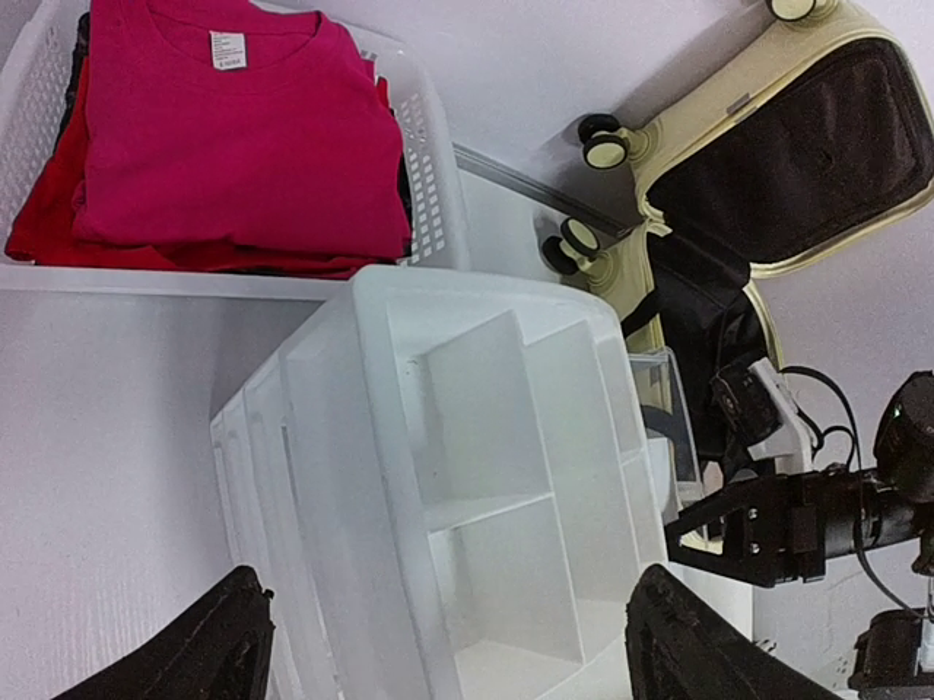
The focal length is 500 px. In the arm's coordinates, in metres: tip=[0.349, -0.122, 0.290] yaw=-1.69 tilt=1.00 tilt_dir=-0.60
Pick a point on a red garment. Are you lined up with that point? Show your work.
Red garment: at (40, 239)
Spot straight below the gripper: (388, 588)
Error right in the image: about -0.155 m
Error up in the image: about 0.153 m
Image right, in the arm's axes = (cos(yaw), sin(yaw)) = (cos(-1.69), sin(-1.69)) = (-0.119, -0.993)
Image up, in the arm's axes = (-sin(yaw), cos(yaw)) = (0.993, -0.119)
Move = error right * image right + error up * image up = -0.155 * (-0.119, -0.993) + 0.153 * (0.993, -0.119) = (0.170, 0.136) m
New position = tip + move = (0.349, -0.122) + (0.170, 0.136) = (0.519, 0.014) m
Length of the move = sqrt(0.170^2 + 0.136^2) = 0.218 m
Lined up (within 0.02 m)? 0.218 >= 0.02, so no
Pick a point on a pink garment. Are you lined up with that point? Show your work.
Pink garment: at (273, 153)
Spot straight below the gripper: (388, 588)
Error right in the image: about -0.025 m
Error up in the image: about 0.245 m
Image right, in the arm's axes = (cos(yaw), sin(yaw)) = (cos(-1.69), sin(-1.69)) = (-0.119, -0.993)
Image up, in the arm's axes = (-sin(yaw), cos(yaw)) = (0.993, -0.119)
Move = error right * image right + error up * image up = -0.025 * (-0.119, -0.993) + 0.245 * (0.993, -0.119) = (0.246, -0.004) m
New position = tip + move = (0.349, -0.122) + (0.246, -0.004) = (0.595, -0.126) m
Length of the move = sqrt(0.246^2 + (-0.004)^2) = 0.246 m
Lined up (within 0.02 m)? 0.246 >= 0.02, so no
